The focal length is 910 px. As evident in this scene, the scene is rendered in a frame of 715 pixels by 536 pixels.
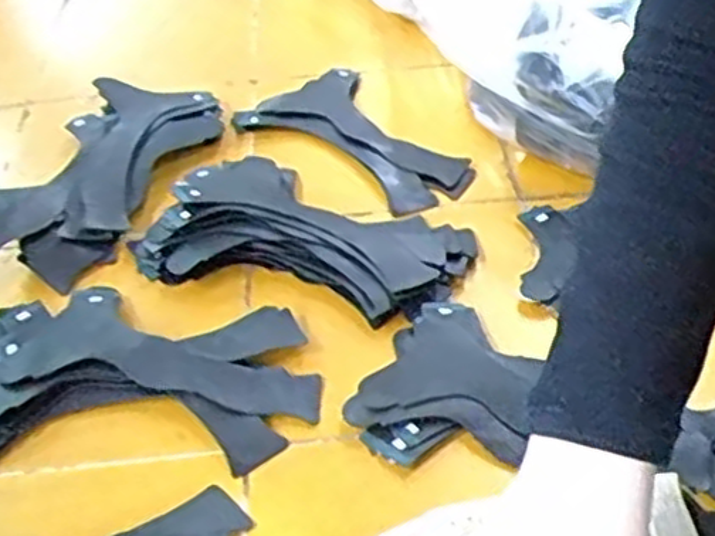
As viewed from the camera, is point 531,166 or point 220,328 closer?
point 220,328

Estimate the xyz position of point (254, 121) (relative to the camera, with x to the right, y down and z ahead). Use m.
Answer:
(-0.085, -0.122, 0.759)

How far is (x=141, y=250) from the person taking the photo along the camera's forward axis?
634 mm

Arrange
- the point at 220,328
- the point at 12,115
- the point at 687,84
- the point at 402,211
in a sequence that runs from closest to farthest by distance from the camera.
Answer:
the point at 687,84, the point at 220,328, the point at 402,211, the point at 12,115

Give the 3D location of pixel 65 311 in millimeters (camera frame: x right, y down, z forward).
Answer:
(-191, 28, 606)

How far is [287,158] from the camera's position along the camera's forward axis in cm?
71.9

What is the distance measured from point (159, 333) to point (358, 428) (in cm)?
14.9

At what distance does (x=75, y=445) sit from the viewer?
538 millimetres

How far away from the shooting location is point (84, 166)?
0.70 m

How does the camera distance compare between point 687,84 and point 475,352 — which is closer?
point 687,84

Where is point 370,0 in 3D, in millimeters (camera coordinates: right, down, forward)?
(14, -271, 924)

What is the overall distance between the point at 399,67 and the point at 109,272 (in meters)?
0.33

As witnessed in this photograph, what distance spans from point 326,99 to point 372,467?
371 millimetres

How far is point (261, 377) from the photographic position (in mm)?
551

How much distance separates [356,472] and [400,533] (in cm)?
8.4

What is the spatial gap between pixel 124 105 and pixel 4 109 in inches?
5.78

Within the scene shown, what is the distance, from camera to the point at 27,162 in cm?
76.9

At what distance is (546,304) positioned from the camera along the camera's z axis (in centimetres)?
58.3

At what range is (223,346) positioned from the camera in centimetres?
56.8

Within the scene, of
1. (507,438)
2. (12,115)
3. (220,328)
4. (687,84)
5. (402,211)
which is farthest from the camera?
(12,115)

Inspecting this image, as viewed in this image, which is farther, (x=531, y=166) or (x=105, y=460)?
(x=531, y=166)

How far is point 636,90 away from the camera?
340 millimetres

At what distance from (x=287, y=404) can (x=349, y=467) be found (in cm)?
5.6
